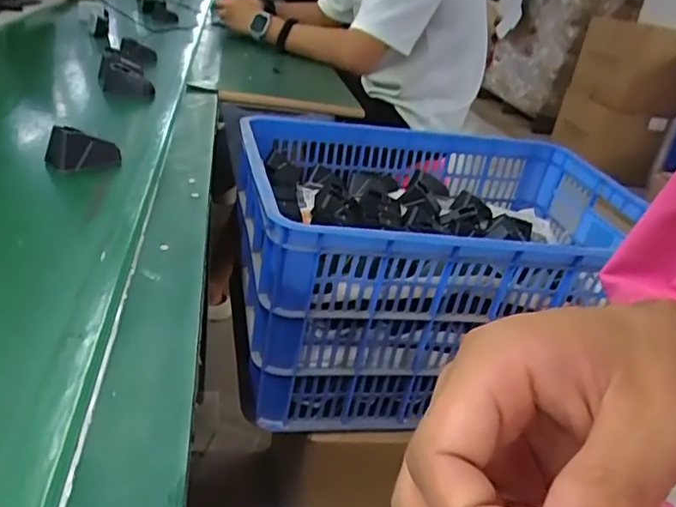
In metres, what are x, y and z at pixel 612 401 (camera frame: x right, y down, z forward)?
(0.080, 0.043, 0.168)

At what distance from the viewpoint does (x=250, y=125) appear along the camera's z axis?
894 mm

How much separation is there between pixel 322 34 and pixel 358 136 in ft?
1.511

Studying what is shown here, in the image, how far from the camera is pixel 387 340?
71.2 centimetres

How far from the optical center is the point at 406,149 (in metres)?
0.976

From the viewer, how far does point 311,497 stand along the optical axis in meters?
0.813

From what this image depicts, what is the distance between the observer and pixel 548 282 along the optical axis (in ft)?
2.322

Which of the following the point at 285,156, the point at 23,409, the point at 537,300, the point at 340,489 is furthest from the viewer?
the point at 285,156

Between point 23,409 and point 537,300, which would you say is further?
point 537,300

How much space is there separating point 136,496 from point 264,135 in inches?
27.93

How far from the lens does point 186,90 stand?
88.3 cm

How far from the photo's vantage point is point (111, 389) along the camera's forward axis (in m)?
0.314

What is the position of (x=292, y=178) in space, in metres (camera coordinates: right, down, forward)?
(-0.072, -0.121, 0.911)

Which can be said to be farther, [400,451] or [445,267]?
[400,451]

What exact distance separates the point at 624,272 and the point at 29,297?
112.3 cm

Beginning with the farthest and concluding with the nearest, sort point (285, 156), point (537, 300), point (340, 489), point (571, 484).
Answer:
point (285, 156) > point (340, 489) > point (537, 300) > point (571, 484)

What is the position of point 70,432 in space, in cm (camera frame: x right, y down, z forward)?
(-13.9, 9.3, 29.4)

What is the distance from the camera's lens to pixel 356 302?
2.208 feet

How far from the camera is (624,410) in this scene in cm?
16.4

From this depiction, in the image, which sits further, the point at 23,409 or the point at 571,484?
the point at 23,409

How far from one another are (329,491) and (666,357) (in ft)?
2.336

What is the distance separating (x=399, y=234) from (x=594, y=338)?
0.447 m

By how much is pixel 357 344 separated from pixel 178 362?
15.59 inches
